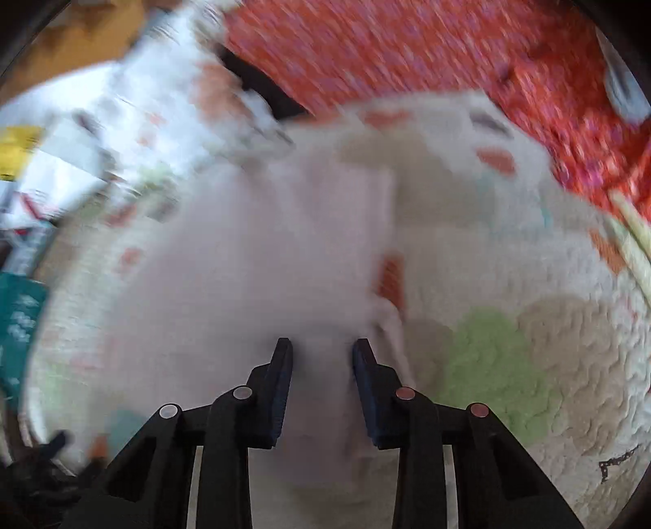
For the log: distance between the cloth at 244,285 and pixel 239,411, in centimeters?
Roughly 8.5 cm.
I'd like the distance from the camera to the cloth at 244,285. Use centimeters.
The camera is 14.0 cm from the cloth at 244,285.
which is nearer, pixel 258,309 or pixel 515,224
That's pixel 258,309.
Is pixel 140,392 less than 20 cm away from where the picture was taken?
yes
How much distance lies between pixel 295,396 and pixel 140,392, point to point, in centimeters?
approx 10.6 cm
